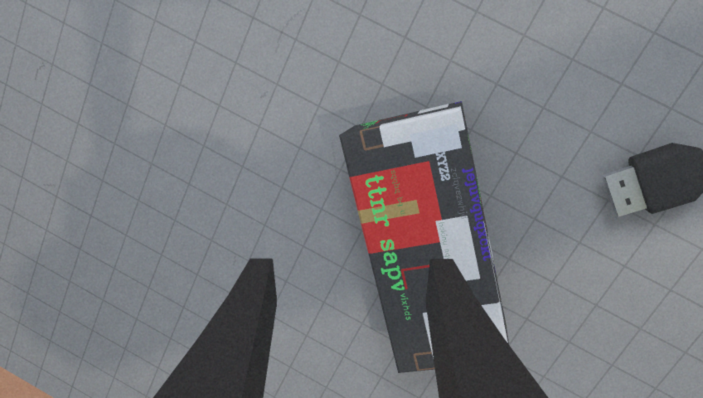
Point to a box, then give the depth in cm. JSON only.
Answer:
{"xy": [419, 219], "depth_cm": 16.7}

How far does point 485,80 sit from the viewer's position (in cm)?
17.6

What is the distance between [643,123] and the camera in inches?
6.70

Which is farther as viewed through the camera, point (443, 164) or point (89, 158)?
point (89, 158)

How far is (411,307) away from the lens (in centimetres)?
17.5

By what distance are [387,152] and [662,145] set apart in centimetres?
8.8

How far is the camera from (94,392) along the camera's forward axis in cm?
24.6

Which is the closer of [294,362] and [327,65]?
[327,65]

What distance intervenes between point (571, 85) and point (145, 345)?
7.77 inches

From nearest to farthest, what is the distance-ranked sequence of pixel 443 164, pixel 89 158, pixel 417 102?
1. pixel 443 164
2. pixel 417 102
3. pixel 89 158

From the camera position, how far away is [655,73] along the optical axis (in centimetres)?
16.6

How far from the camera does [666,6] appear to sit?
0.161m

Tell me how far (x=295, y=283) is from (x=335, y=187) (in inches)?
1.67

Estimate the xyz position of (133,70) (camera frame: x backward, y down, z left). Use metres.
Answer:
(-0.201, -0.048, 0.082)

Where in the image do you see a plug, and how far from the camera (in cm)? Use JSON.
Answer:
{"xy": [656, 180], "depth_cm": 16.4}

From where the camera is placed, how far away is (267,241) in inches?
8.19

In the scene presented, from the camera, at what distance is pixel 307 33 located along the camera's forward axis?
7.26 inches

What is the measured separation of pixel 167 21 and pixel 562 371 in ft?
0.628

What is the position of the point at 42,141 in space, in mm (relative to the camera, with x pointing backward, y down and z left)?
(-217, -23, 125)
